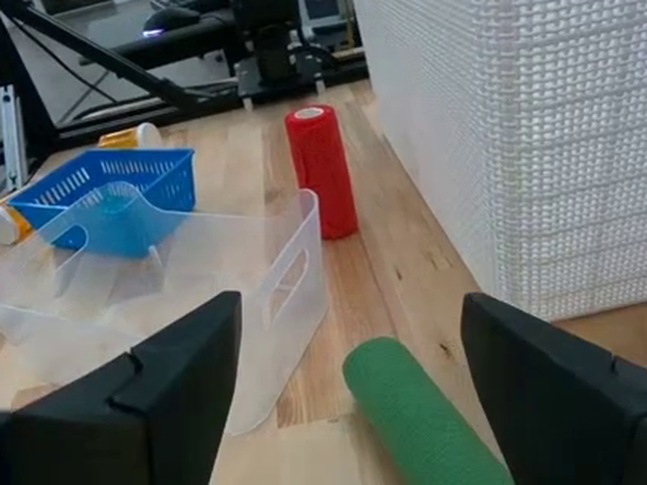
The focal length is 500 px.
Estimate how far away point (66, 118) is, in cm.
81.1
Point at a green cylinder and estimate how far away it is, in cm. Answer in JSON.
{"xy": [420, 415], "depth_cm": 21.9}
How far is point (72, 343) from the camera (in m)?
0.277
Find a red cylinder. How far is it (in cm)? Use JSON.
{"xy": [321, 171], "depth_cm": 36.9}
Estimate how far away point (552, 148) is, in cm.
22.5
